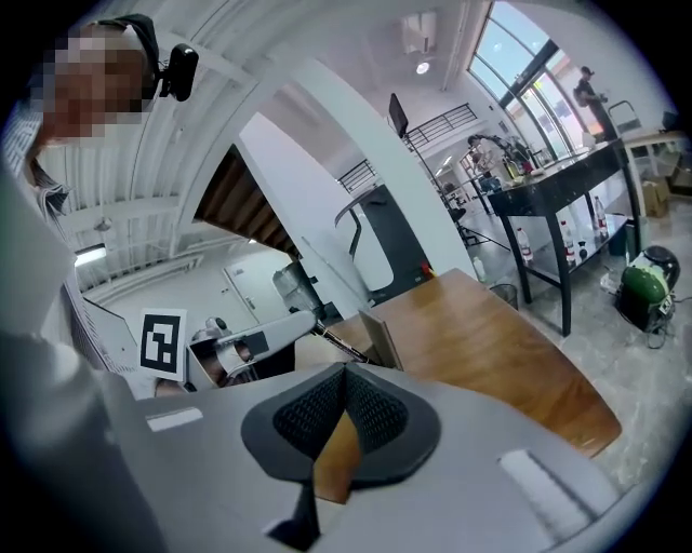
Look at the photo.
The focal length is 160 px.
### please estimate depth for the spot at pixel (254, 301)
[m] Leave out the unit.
3.47

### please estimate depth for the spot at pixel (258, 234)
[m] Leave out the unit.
2.67

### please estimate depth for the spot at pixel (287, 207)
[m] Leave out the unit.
1.28

